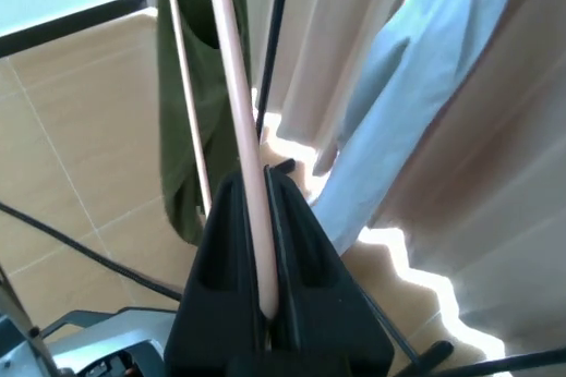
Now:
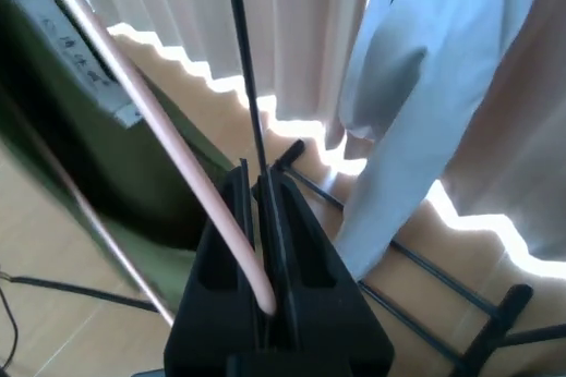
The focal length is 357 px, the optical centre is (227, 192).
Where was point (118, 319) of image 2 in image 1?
[72, 266]
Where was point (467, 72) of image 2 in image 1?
[433, 68]
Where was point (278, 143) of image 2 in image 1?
[272, 156]
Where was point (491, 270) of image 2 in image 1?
[423, 323]
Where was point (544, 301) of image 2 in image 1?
[459, 362]
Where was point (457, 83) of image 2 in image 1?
[425, 76]
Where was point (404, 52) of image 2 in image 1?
[392, 46]
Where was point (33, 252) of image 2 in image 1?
[12, 181]
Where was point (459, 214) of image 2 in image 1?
[410, 265]
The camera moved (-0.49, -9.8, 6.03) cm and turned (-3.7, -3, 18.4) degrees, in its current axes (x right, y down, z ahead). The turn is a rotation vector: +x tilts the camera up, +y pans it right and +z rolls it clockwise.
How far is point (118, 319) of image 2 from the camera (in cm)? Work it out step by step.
Same point in image 1: (72, 266)
Lens distortion: small
With the camera's turn undone = (72, 266) rotated by (3.7, 3, -18.4) degrees = (122, 282)
Parallax in y = 282 - 319 = -37 px
Pixels from centre = 282 - 192 = 90 px
Depth = (focal length * move down - pixels from centre * move ahead) / parallax = (357 * (-9.8) - 90 * 6.03) / (-37) = (-3498.6 - 542.7) / (-37) = -4041.3 / (-37) = 109.2 cm
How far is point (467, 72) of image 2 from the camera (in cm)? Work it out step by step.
Same point in image 1: (433, 68)
Lens distortion: small
With the camera's turn undone = (433, 68) rotated by (3.7, 3, -18.4) degrees = (408, -28)
Parallax in y = -28 - 72 = -100 px
Pixels from centre = -28 - 192 = -220 px
Depth = (focal length * move down - pixels from centre * move ahead) / parallax = (357 * (-9.8) - (-220) * 6.03) / (-100) = (-3498.6 - (-1326.6)) / (-100) = -2172 / (-100) = 21.7 cm
